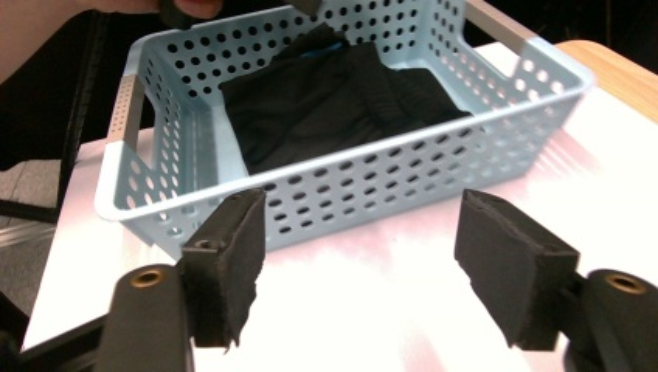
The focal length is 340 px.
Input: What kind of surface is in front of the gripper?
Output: It's a smooth white tabletop.
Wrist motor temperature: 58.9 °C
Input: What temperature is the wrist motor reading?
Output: The wrist motor is reading 58.9 °C.
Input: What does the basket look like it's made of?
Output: It seems to be made of plastic.
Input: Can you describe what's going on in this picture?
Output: A light blue basket with round holes in its sides sits on a white table, with some folded black fabric inside. Two dark gripper fingers reach in from the bottom of the view, and part of a person's hand or arm shows at the top left.
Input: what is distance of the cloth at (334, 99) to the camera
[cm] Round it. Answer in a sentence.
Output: The distance from the camera to the cloth at (334, 99) is 31 centimeters.
